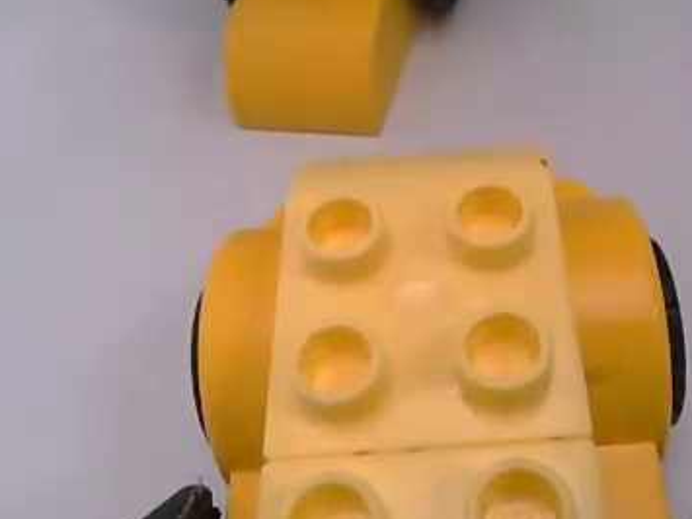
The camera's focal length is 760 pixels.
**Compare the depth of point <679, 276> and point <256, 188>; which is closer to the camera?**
point <679, 276>

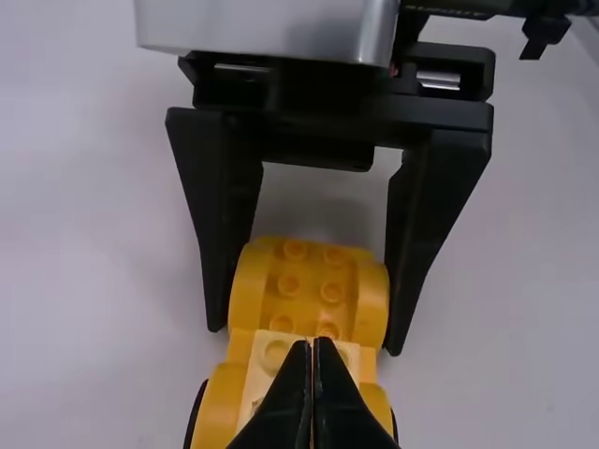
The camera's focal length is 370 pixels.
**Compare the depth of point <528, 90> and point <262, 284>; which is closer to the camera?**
point <262, 284>

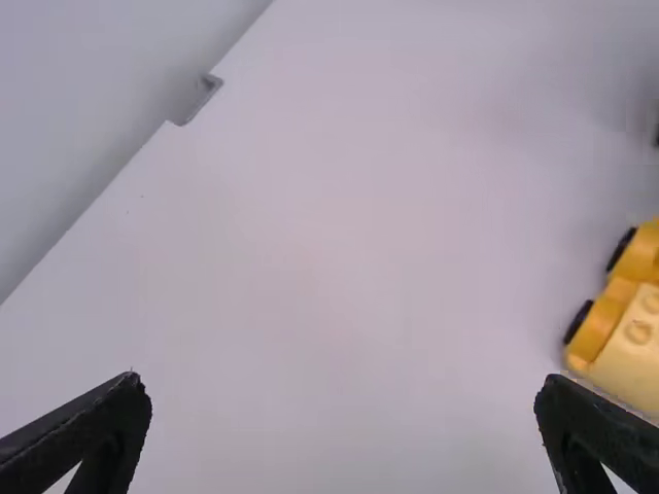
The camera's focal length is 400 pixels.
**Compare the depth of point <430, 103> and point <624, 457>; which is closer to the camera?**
point <624, 457>

